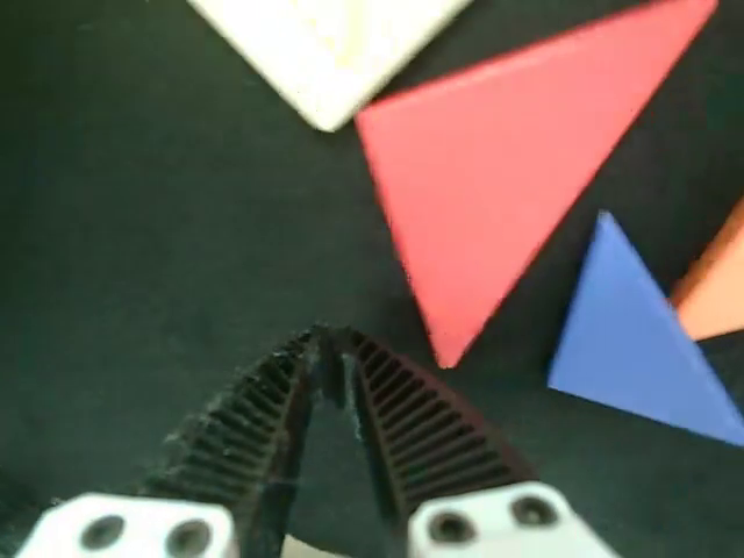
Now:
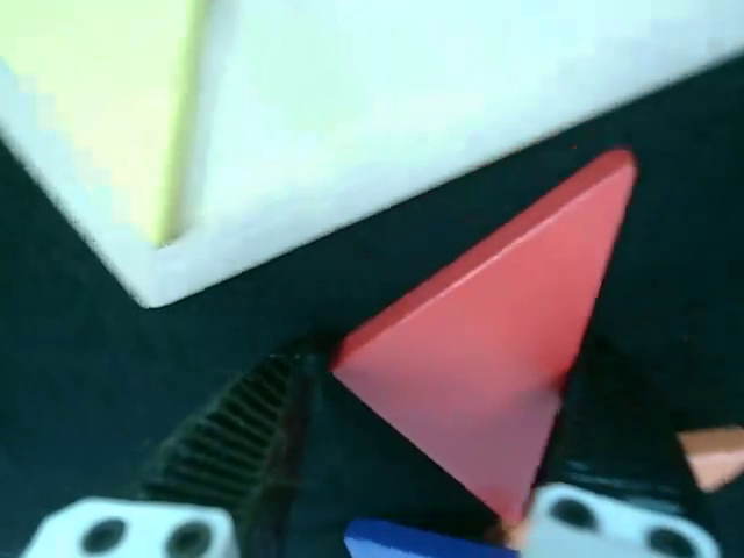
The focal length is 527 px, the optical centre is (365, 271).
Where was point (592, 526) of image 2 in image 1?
on the gripper
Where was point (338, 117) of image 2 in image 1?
out of view
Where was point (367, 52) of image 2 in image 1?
out of view
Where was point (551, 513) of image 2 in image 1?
on the gripper
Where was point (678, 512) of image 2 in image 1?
on the gripper
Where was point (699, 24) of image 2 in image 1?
out of view
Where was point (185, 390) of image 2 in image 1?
[347, 232]
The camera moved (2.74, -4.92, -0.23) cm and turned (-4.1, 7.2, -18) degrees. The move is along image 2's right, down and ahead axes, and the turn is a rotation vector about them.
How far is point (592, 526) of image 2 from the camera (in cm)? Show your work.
Match in image 1: it moves with the camera, so can't triangulate
Depth by eye ≈ 7.4 cm
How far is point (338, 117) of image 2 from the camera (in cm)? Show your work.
Match in image 1: out of view, so can't triangulate
Depth by eye ≈ 8.6 cm
